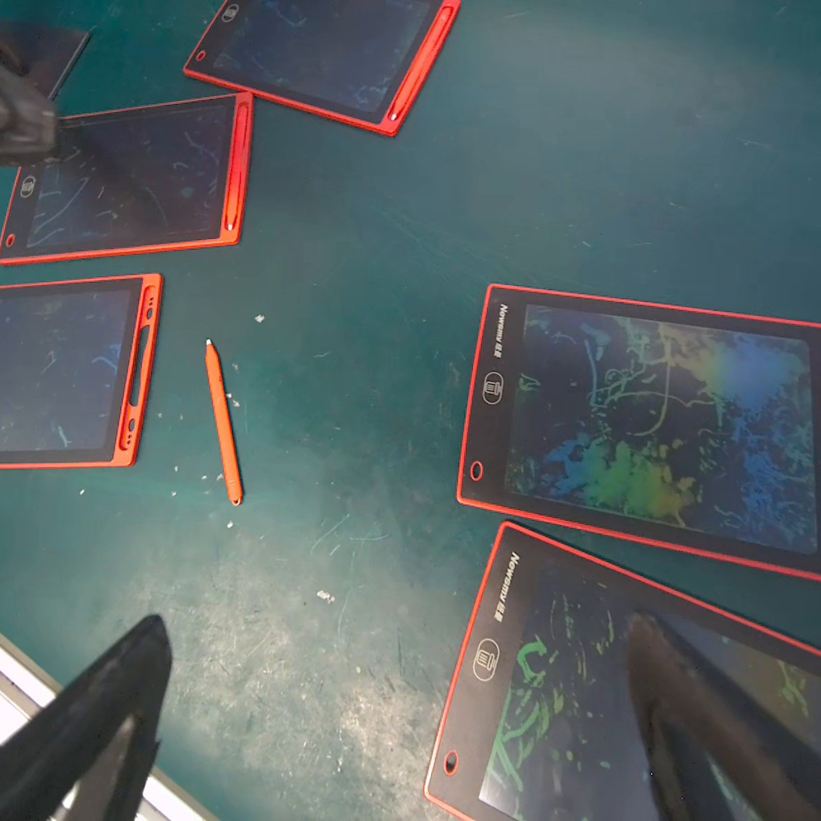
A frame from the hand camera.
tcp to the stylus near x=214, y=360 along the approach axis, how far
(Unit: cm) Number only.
25.4
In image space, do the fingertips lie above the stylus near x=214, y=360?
no
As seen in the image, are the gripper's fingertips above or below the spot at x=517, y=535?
below
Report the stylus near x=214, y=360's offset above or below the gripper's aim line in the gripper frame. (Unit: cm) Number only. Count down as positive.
5.2
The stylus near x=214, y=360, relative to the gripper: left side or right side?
left
